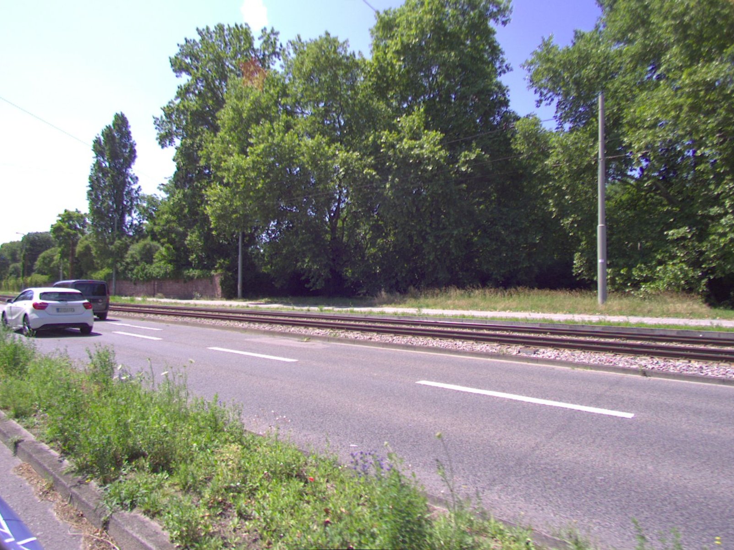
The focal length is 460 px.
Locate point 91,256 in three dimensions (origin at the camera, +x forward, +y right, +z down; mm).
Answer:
(64695, -39779, -2560)

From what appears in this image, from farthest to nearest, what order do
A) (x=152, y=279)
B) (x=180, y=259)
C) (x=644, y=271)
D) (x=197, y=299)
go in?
(x=152, y=279) > (x=180, y=259) > (x=197, y=299) > (x=644, y=271)

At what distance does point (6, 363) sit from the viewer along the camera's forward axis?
7.30 metres

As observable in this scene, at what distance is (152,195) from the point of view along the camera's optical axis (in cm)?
6659

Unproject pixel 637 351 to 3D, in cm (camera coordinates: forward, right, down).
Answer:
(999, 578, 158)

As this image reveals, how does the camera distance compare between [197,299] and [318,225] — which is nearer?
[318,225]

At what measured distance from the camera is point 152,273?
47.8m

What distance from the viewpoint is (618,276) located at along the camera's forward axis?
27096 mm

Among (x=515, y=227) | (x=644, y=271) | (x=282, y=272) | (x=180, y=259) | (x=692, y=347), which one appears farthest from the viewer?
(x=180, y=259)

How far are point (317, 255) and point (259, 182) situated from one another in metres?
6.54

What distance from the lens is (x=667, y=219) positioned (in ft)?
85.5

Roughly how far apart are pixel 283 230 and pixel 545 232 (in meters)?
21.9

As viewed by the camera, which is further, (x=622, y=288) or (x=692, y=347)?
(x=622, y=288)

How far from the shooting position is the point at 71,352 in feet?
33.5

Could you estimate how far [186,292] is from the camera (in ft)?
143

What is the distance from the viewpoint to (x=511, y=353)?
993cm

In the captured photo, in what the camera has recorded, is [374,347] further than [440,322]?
No

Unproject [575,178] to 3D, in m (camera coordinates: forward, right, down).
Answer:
(28.45, 12.76, -5.76)

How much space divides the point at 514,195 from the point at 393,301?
19.1 m

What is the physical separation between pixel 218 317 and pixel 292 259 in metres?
14.4

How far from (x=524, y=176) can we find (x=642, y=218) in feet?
37.1

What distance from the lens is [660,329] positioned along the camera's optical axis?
1427 cm

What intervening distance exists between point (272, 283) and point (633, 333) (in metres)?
32.9
